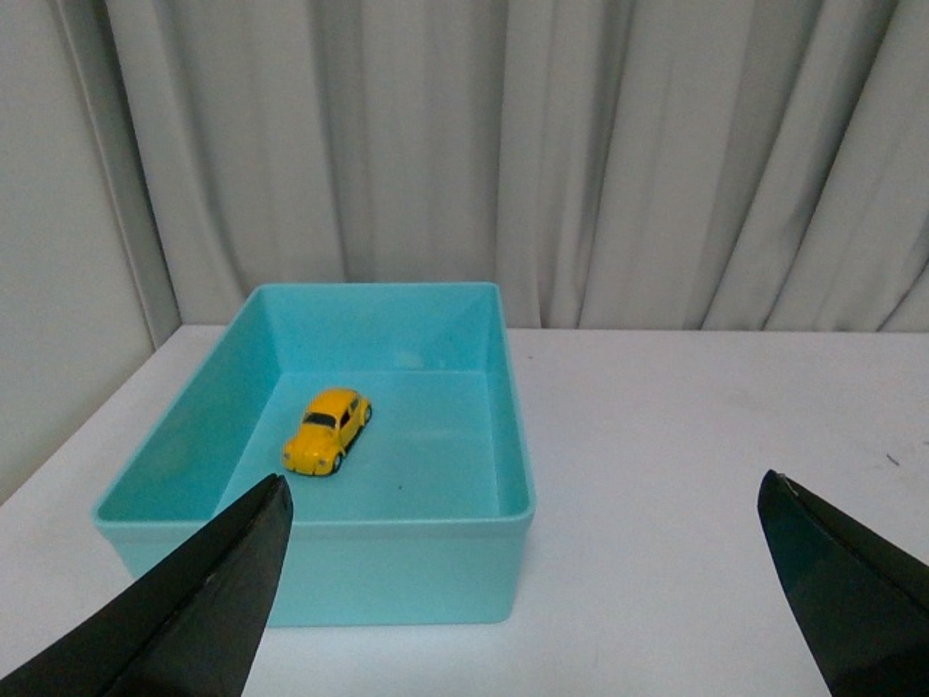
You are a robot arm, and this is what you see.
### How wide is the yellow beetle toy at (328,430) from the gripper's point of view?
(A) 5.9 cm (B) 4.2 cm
(B)

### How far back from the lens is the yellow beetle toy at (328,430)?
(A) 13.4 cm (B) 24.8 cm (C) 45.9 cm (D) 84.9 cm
(C)

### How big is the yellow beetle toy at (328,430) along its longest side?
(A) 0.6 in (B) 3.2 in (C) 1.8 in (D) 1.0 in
(B)

